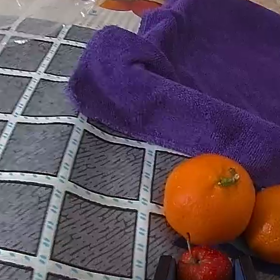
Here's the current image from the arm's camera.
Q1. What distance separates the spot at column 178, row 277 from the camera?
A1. Somewhere near 11.2 centimeters.

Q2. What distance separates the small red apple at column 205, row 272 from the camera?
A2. Somewhere near 10.7 centimeters.

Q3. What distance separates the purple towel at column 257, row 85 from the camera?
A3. Somewhere near 22.6 centimeters.

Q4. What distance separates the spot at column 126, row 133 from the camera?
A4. Somewhere near 17.1 centimeters.

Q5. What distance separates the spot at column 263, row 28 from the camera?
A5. Somewhere near 28.1 centimeters.

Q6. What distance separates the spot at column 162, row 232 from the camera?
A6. Somewhere near 13.4 centimeters.

